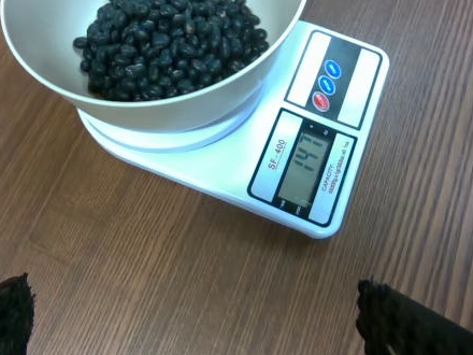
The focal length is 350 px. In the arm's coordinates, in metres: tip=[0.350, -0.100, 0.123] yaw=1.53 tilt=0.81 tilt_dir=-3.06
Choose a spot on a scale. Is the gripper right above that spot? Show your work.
Scale: pixel (272, 159)
Going straight down, the gripper lands at: (227, 300)
Error right in the image ≈ 0.032 m
Error up in the image ≈ 0.087 m
Image right, in the arm's axes = (cos(yaw), sin(yaw)) = (cos(1.53), sin(1.53)) = (0.041, 0.999)
Image up, in the arm's axes = (-sin(yaw), cos(yaw)) = (-0.999, 0.041)
Move = error right * image right + error up * image up = 0.032 * (0.041, 0.999) + 0.087 * (-0.999, 0.041) = (-0.086, 0.036) m
New position = tip + move = (0.350, -0.100) + (-0.086, 0.036) = (0.264, -0.064) m
Length of the move = sqrt((-0.086)^2 + 0.036^2) = 0.093 m
Lined up (within 0.02 m)? 0.093 >= 0.02, so no
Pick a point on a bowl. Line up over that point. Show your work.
Bowl: pixel (49, 8)
Going straight down, the gripper lands at: (227, 300)
Error right in the image ≈ -0.106 m
Error up in the image ≈ 0.175 m
Image right, in the arm's axes = (cos(yaw), sin(yaw)) = (cos(1.53), sin(1.53)) = (0.041, 0.999)
Image up, in the arm's axes = (-sin(yaw), cos(yaw)) = (-0.999, 0.041)
Move = error right * image right + error up * image up = -0.106 * (0.041, 0.999) + 0.175 * (-0.999, 0.041) = (-0.179, -0.099) m
New position = tip + move = (0.350, -0.100) + (-0.179, -0.099) = (0.171, -0.199) m
Length of the move = sqrt((-0.179)^2 + (-0.099)^2) = 0.205 m
Lined up to begin with (within 0.02 m)? 0.205 >= 0.02, so no
